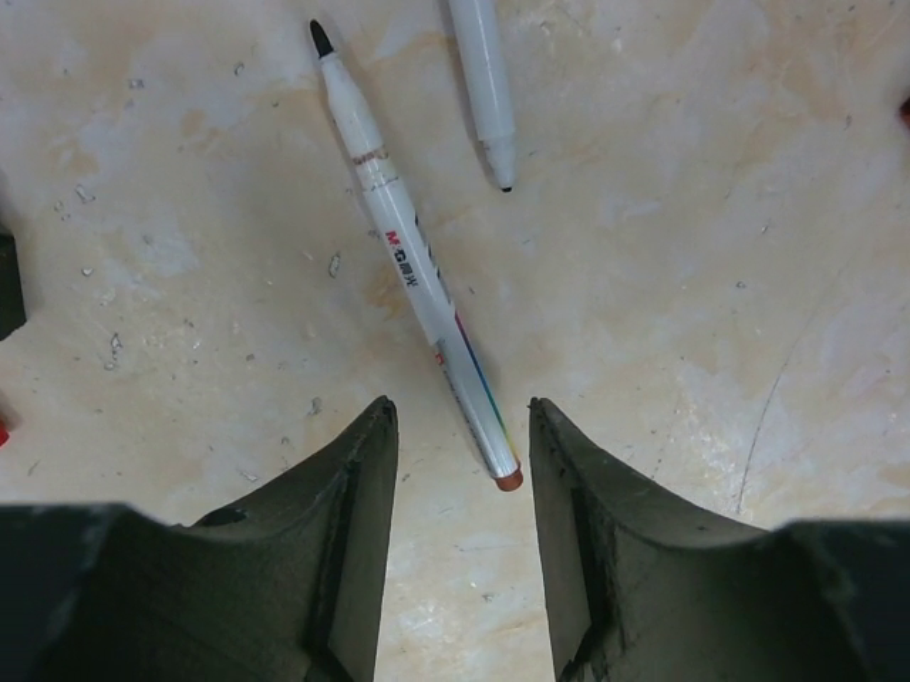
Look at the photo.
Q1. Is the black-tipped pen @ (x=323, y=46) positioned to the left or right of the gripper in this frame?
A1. left

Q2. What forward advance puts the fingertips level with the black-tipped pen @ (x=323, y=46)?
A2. 4.3 cm

